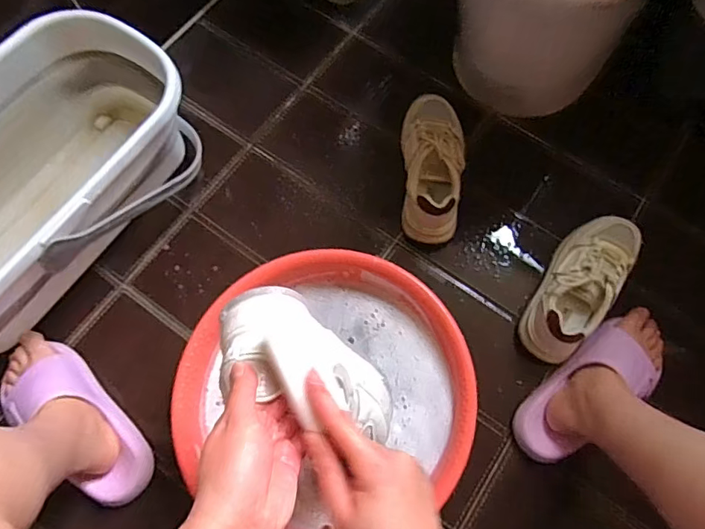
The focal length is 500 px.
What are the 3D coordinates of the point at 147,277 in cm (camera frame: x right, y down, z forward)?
(-31.6, 1.8, 80.5)

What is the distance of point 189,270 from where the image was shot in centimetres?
80.7

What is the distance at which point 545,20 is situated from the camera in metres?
0.64

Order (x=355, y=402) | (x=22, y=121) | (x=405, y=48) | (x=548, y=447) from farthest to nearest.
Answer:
1. (x=405, y=48)
2. (x=22, y=121)
3. (x=548, y=447)
4. (x=355, y=402)

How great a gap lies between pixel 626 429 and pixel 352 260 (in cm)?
38.7

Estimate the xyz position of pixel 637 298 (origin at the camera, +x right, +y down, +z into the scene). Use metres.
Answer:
(0.512, 0.062, 0.867)

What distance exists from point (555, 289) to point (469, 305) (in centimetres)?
13.4

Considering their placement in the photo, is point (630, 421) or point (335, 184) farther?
point (335, 184)

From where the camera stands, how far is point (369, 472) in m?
0.35

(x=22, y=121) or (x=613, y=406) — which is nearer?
(x=613, y=406)

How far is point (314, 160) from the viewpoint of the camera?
865 millimetres

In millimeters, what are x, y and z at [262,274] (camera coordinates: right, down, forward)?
(-116, 13, 669)

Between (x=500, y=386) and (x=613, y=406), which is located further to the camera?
(x=500, y=386)

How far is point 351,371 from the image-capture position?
19.25 inches

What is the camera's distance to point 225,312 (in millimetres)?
447

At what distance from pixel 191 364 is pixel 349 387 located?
0.25 meters

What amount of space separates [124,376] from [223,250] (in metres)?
0.26

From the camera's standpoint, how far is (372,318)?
694mm

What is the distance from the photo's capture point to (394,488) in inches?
13.87

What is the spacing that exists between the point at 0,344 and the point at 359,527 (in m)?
0.63

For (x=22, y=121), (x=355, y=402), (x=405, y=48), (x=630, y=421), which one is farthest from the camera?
(x=405, y=48)

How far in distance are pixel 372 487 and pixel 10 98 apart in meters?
0.75

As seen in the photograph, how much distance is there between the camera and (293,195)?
2.756 ft
